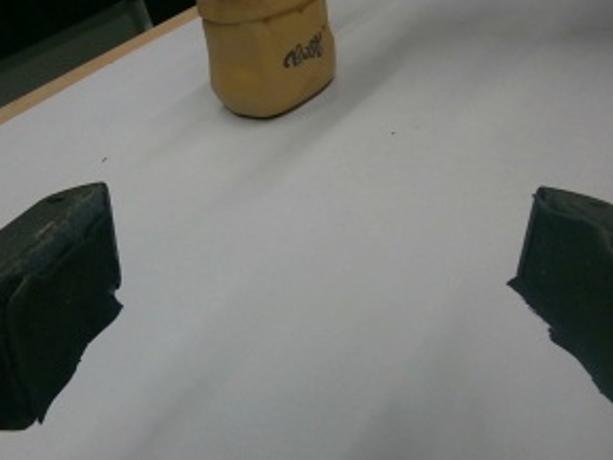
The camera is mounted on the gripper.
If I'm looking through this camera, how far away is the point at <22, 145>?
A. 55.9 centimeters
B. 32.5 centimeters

B

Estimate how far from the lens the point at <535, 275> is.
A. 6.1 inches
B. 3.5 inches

B

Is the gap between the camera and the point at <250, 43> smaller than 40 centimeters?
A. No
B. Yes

B

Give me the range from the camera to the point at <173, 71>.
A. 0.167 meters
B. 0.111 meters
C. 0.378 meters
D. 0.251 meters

C

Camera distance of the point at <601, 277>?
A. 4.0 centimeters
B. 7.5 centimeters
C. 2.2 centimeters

B

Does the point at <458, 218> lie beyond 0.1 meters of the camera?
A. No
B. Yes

B

